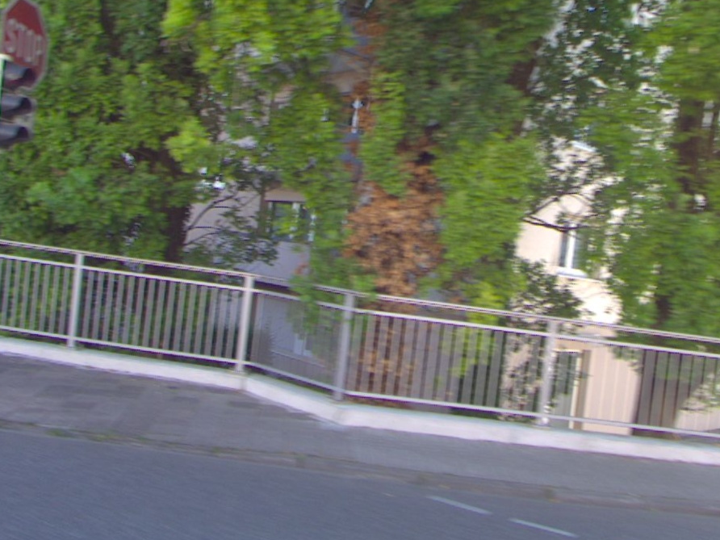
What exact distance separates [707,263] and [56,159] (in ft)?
25.3

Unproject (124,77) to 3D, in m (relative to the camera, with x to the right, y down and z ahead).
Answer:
(-2.77, -2.18, 9.77)

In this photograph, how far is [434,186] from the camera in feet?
28.6

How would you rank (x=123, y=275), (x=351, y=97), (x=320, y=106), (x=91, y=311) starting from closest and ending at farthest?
(x=320, y=106) < (x=351, y=97) < (x=123, y=275) < (x=91, y=311)

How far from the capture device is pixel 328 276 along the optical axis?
9.22 meters

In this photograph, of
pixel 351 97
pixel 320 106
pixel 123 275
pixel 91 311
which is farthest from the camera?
pixel 91 311

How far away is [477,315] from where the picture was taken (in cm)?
878

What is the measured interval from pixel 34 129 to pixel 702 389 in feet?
28.9

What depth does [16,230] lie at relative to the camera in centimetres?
1067

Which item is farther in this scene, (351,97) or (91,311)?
(91,311)

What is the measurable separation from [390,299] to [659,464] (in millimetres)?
3261

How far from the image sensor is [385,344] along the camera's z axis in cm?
933

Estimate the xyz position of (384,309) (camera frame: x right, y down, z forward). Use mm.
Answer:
(278, 420, 8795)

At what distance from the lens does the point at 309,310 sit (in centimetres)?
880

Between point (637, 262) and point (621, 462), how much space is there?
2131 mm

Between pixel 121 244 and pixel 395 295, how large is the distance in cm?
384

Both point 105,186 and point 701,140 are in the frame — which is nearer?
point 701,140

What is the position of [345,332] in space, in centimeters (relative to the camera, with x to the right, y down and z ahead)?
(-14, 63, 843)

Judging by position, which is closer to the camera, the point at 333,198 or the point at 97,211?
the point at 333,198

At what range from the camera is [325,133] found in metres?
8.62

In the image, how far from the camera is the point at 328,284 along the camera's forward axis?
9.05 meters

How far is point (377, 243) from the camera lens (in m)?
8.92

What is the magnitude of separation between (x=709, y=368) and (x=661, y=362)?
0.52 meters
